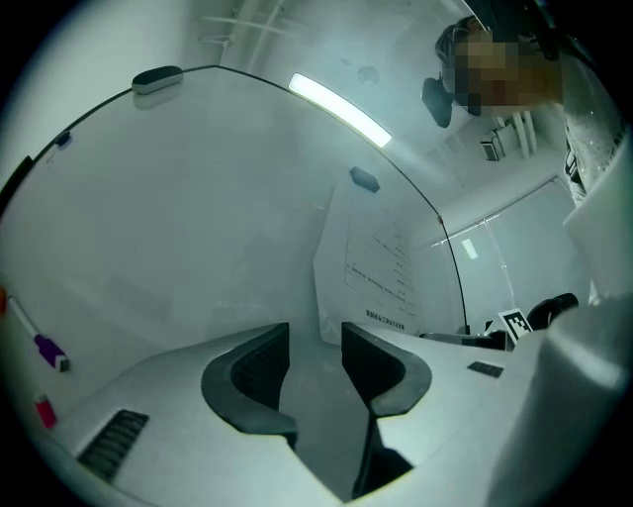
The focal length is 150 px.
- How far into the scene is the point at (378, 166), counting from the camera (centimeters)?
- around 39.7 centimeters
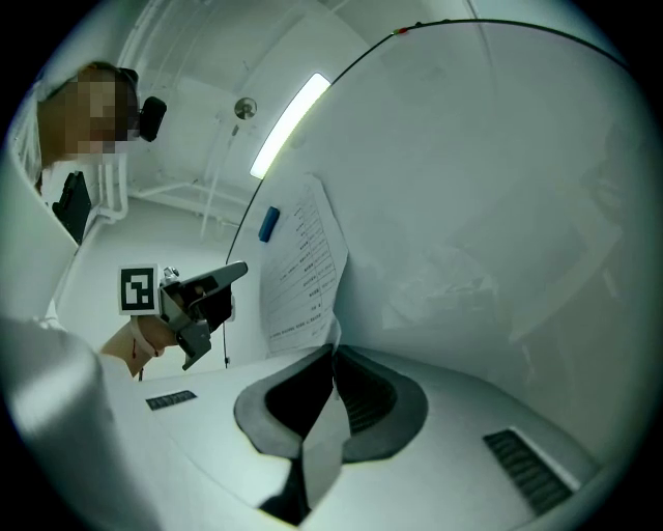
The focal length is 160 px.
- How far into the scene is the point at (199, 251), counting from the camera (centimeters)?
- around 184.7 centimeters
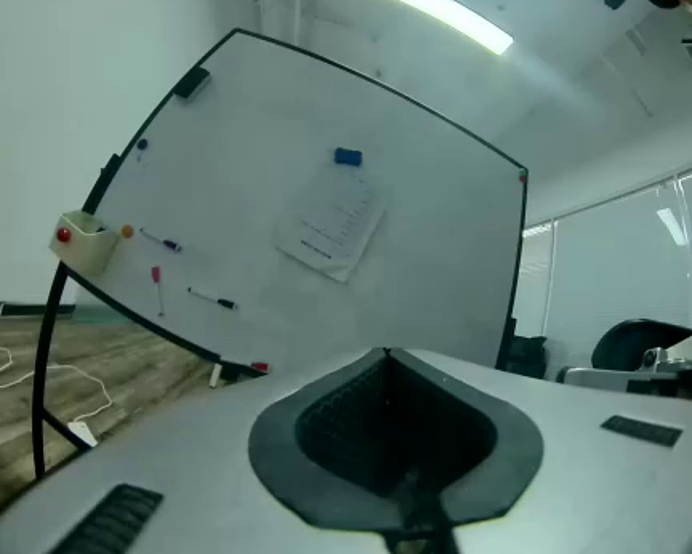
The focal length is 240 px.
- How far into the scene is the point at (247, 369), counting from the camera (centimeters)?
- around 53.6 centimeters
